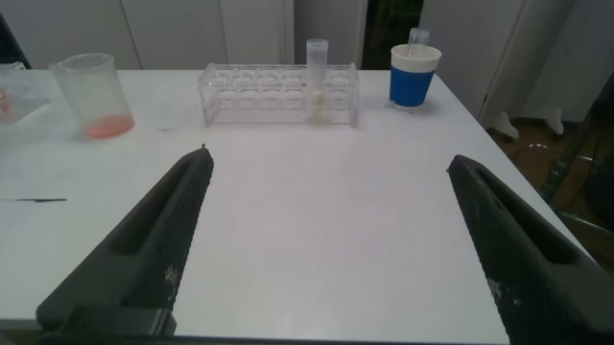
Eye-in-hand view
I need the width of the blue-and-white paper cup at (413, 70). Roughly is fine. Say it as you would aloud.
sixty-four millimetres
